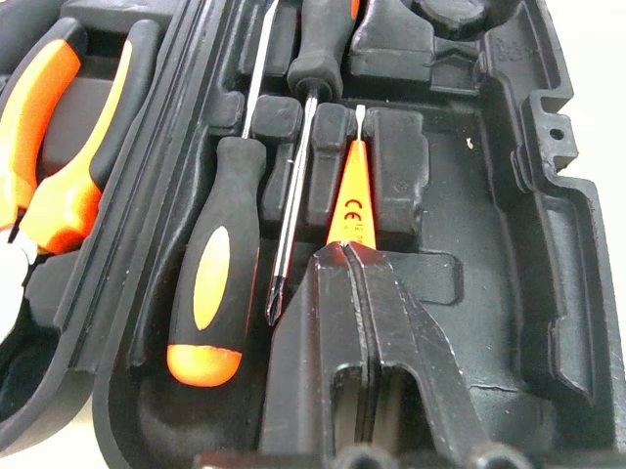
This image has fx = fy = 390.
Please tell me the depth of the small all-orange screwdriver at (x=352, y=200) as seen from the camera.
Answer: 13.3cm
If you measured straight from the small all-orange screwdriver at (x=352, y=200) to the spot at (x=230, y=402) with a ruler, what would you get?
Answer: 7.5cm
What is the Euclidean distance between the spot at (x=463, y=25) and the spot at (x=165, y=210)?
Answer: 15.6cm
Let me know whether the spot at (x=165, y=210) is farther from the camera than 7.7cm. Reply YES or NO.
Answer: YES
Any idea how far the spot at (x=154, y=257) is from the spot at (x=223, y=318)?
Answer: 3.1cm
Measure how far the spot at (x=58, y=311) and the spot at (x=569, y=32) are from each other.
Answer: 25.8cm
